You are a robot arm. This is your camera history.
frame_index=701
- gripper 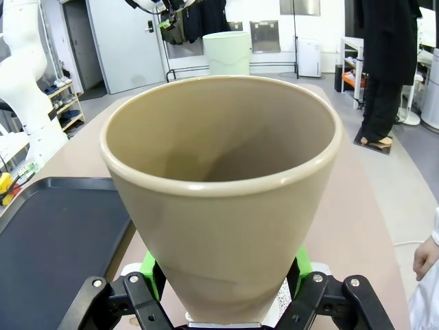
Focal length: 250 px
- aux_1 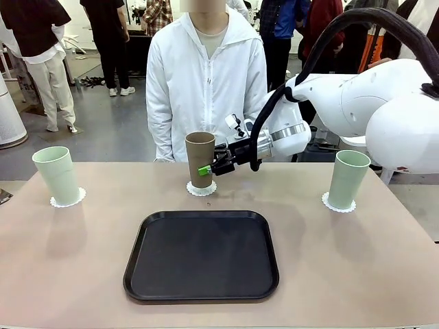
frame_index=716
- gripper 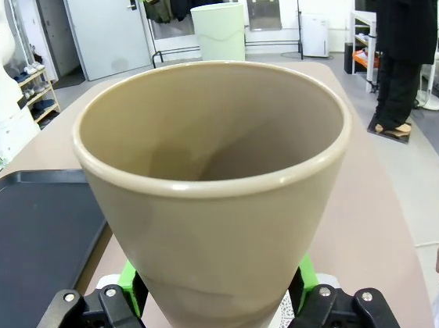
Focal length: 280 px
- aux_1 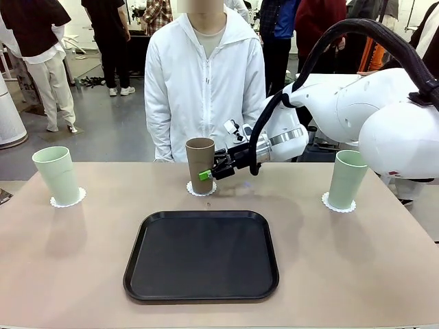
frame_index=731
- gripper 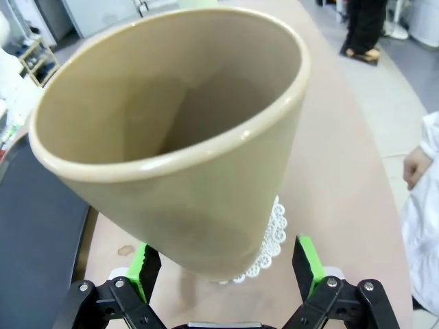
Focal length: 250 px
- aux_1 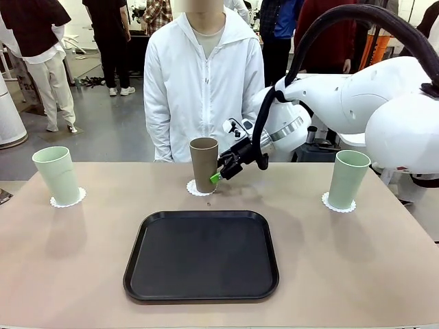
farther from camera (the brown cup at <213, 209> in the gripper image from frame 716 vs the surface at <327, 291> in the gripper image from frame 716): The surface at <327, 291> in the gripper image from frame 716
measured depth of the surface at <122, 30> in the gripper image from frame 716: 3.6 metres
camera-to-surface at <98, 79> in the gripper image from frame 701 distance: 4.7 metres
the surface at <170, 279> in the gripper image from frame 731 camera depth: 0.2 metres
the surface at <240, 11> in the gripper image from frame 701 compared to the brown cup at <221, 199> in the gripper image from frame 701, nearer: The brown cup at <221, 199> in the gripper image from frame 701
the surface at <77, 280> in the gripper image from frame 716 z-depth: 0.2 metres
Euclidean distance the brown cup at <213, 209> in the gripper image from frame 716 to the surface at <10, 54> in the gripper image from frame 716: 0.8 metres
